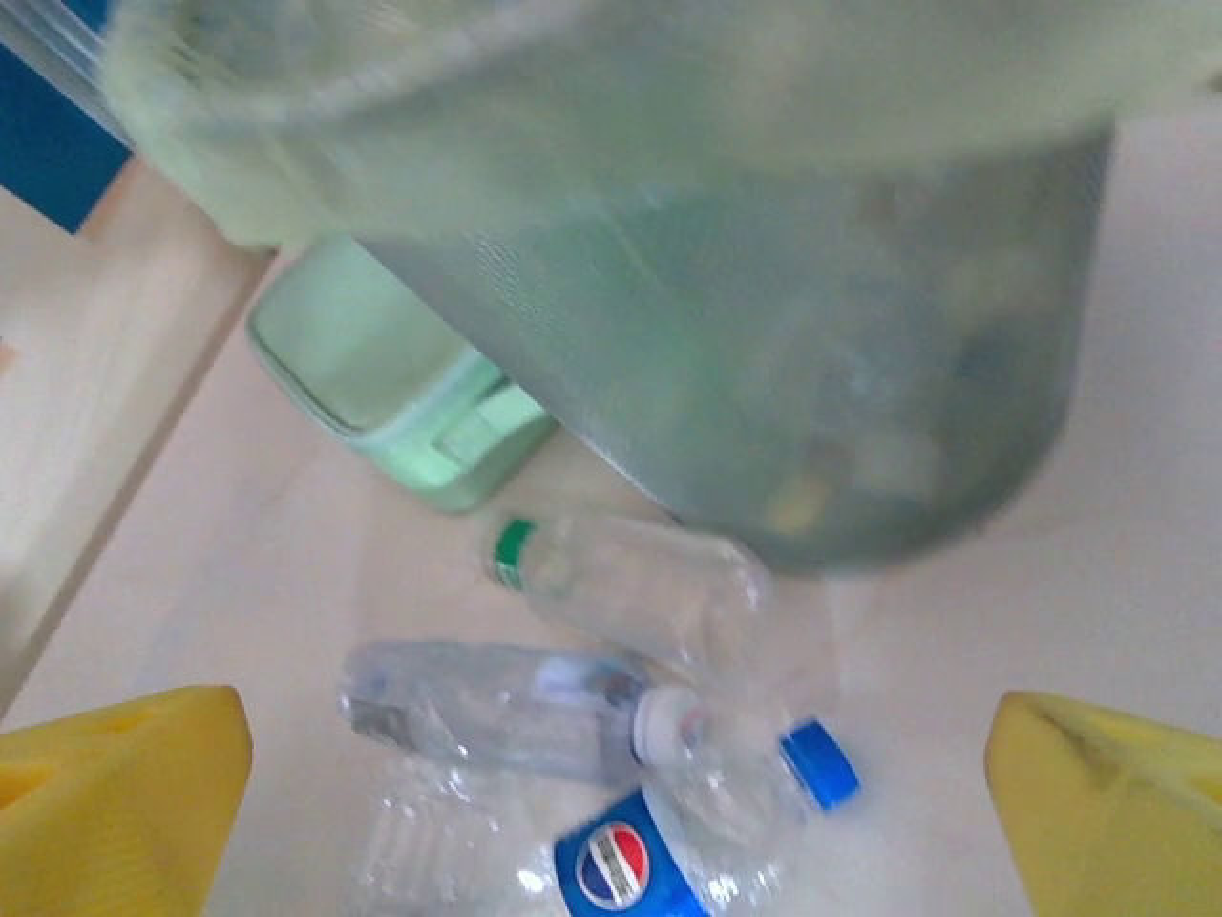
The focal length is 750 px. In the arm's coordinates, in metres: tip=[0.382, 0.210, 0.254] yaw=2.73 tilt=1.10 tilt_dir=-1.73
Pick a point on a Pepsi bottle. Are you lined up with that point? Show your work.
Pepsi bottle: at (707, 843)
Spot straight below the gripper: (893, 868)
Gap right in the picture ≈ -0.055 m
Gap up in the picture ≈ 0.006 m
Picture right, in the arm's axes = (cos(yaw), sin(yaw)) = (cos(2.73), sin(2.73)) = (-0.916, 0.400)
Picture up, in the arm's axes = (-sin(yaw), cos(yaw)) = (-0.400, -0.916)
Move = gap right × picture right + gap up × picture up = -0.055 × (-0.916, 0.400) + 0.006 × (-0.400, -0.916) = (0.048, -0.027) m
Target = tip + move = (0.382, 0.210) + (0.048, -0.027) = (0.430, 0.183) m
Length of the move = √(0.048² + (-0.027)²) = 0.055 m
Lined up (within 0.02 m)? 0.055 ≥ 0.02, so no
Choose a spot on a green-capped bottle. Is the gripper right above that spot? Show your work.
Green-capped bottle: at (631, 575)
Spot straight below the gripper: (893, 868)
Gap right in the picture ≈ -0.081 m
Gap up in the picture ≈ 0.110 m
Picture right, in the arm's axes = (cos(yaw), sin(yaw)) = (cos(2.73), sin(2.73)) = (-0.916, 0.400)
Picture up, in the arm's axes = (-sin(yaw), cos(yaw)) = (-0.400, -0.916)
Move = gap right × picture right + gap up × picture up = -0.081 × (-0.916, 0.400) + 0.110 × (-0.400, -0.916) = (0.030, -0.133) m
Target = tip + move = (0.382, 0.210) + (0.030, -0.133) = (0.412, 0.077) m
Length of the move = √(0.030² + (-0.133)²) = 0.136 m
Lined up (within 0.02 m)? 0.136 ≥ 0.02, so no
